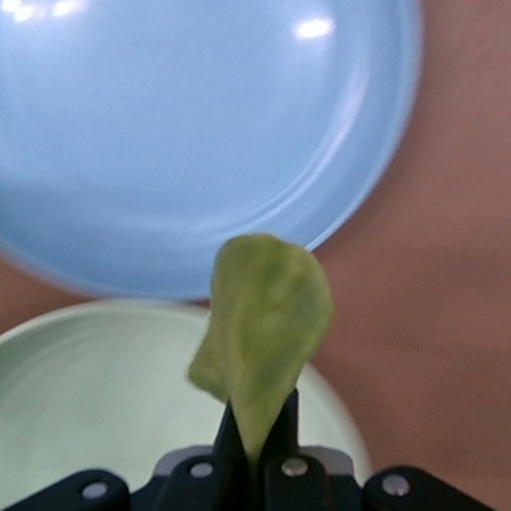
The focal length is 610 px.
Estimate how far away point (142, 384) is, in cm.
26.2
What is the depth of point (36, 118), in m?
0.248
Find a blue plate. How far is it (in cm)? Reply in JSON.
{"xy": [145, 51], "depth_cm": 24.5}
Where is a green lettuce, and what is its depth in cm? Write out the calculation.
Pixel: (257, 324)
Endpoints: (210, 322), (303, 369)
Size in pixels = sqrt((303 - 210)**2 + (369 - 322)**2) = 104 px
Real size ~ 2.5 cm
Depth = focal length * real size / size in pixels = 610 * 2.5 / 104 = 14.7 cm
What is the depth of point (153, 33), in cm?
24.4
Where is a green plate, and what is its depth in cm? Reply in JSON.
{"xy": [35, 430], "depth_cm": 26.4}
